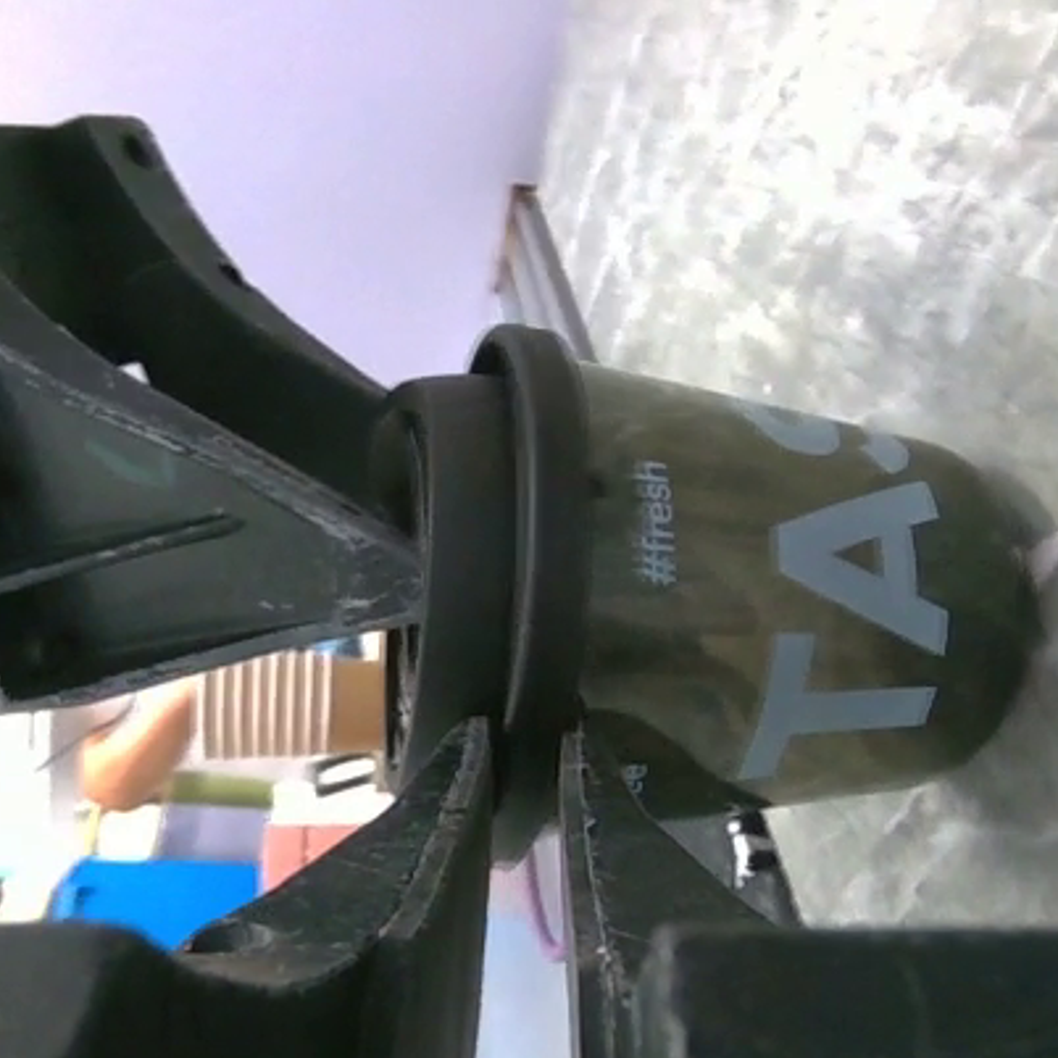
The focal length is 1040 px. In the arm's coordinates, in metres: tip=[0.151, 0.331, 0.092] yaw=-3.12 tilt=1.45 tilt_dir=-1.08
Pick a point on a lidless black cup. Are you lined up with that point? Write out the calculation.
Lidless black cup: pixel (814, 598)
Where the gripper would land if it went straight down: (719, 751)
Gap right in the picture ≈ 0.007 m
Gap up in the picture ≈ 0.023 m
Picture right, in the arm's axes = (cos(yaw), sin(yaw)) = (cos(-3.12), sin(-3.12)) = (-1.000, -0.022)
Picture up, in the arm's axes = (-sin(yaw), cos(yaw)) = (0.022, -1.000)
Move = gap right × picture right + gap up × picture up = 0.007 × (-1.000, -0.022) + 0.023 × (0.022, -1.000) = (-0.006, -0.023) m
Target = tip + move = (0.151, 0.331) + (-0.006, -0.023) = (0.145, 0.308) m
Length of the move = √((-0.006)² + (-0.023)²) = 0.024 m
Lined up (within 0.02 m)? 0.024 ≥ 0.02, so no
